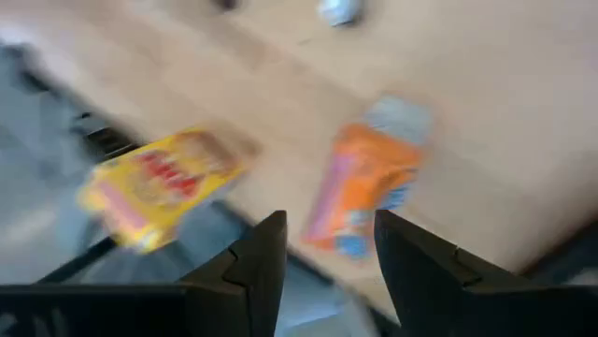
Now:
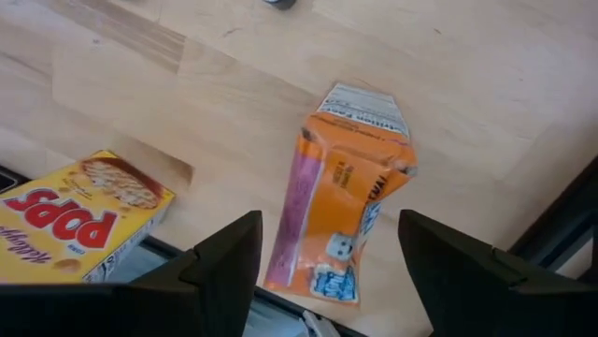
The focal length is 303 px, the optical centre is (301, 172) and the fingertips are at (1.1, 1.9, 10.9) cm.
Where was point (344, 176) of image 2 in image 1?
[365, 170]
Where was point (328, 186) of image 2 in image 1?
[352, 175]
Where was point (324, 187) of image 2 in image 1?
[349, 176]
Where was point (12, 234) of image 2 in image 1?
[138, 179]
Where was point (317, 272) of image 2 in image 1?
[340, 234]
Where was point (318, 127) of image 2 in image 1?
[353, 133]
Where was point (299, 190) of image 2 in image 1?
[333, 175]
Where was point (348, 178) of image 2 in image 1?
[367, 171]
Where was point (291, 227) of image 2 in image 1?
[324, 200]
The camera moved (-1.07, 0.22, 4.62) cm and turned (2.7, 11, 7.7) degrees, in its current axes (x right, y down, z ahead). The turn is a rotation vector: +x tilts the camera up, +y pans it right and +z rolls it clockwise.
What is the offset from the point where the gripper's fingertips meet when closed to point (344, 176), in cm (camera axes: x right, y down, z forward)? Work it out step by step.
In image 1: (365, 170)
Lens distortion: small
Corrected for the turn = (365, 170) rotated by (-2.7, -11, -7.7) degrees = (306, 180)
Disparity in x = 306 - 344 = -38 px
Pixels from centre = 306 - 301 = 5 px
Depth = (focal length × move right - pixels from centre × move ahead) / disparity = (303 × (-1.07) - 5 × 4.62) / (-38) = (-324.21 - 23.1) / (-38) = -347.31 / (-38) = 9.1 cm
Right of the camera = (x - centre x) × depth / focal length = (344 - 301) × 9.1 / 303 = 1.3 cm
Down from the camera = (y - centre y) × depth / focal length = (176 - 172) × 9.1 / 303 = 0.1 cm
Offset = (right, down, depth) - fingertips = (1.3, 0.1, 9.1) - (1.1, 1.9, 10.9) = (0.2, -1.8, -1.8) cm
If I closed now, would that point be between the fingertips? no
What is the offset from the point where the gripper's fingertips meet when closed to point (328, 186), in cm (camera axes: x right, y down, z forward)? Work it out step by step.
In image 1: (352, 175)
Lens distortion: small
Corrected for the turn = (352, 175) rotated by (-2.7, -11, -7.7) degrees = (294, 186)
Disparity in x = 294 - 328 = -34 px
Pixels from centre = 294 - 301 = -7 px
Depth = (focal length × move right - pixels from centre × move ahead) / disparity = (303 × (-1.07) - (-7) × 4.62) / (-34) = (-324.21 - (-32.34)) / (-34) = -291.87 / (-34) = 8.6 cm
Right of the camera = (x - centre x) × depth / focal length = (328 - 301) × 8.6 / 303 = 0.8 cm
Down from the camera = (y - centre y) × depth / focal length = (186 - 172) × 8.6 / 303 = 0.4 cm
Offset = (right, down, depth) - fingertips = (0.8, 0.4, 8.6) - (1.1, 1.9, 10.9) = (-0.3, -1.5, -2.3) cm
If I closed now, would that point be between the fingertips? no
